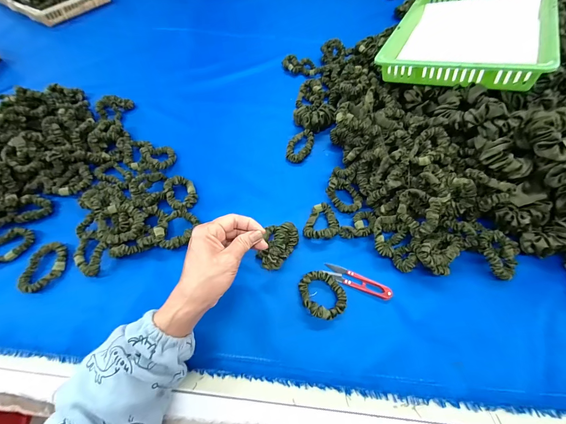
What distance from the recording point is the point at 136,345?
0.818 ft

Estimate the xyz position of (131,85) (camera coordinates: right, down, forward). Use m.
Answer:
(-0.407, -0.341, 0.713)

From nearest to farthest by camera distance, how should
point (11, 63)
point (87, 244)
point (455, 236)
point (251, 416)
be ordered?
point (251, 416), point (455, 236), point (87, 244), point (11, 63)

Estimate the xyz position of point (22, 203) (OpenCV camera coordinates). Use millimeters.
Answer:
(-473, -16, 481)

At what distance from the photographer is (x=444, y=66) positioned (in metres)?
0.450

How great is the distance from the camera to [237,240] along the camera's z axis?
0.313 m

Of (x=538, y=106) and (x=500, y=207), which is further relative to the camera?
(x=538, y=106)

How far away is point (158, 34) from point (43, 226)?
72.2 centimetres

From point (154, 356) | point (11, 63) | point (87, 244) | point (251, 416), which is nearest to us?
point (154, 356)

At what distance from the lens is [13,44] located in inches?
33.40

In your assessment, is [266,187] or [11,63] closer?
[266,187]

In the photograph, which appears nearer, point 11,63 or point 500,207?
point 500,207

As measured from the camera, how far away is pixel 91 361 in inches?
10.78

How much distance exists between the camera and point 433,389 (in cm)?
32.2

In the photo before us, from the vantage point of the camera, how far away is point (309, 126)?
549 millimetres

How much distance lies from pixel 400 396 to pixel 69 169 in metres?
0.654

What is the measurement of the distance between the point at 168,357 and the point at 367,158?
389 millimetres

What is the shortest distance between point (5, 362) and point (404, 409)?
0.505 m

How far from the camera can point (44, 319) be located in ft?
1.251

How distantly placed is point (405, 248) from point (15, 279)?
24.01 inches

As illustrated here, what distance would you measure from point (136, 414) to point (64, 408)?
6.2cm

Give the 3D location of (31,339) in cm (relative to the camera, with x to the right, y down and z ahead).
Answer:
(-34.6, 17.6, 36.6)

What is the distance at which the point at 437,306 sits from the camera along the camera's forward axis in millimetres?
382
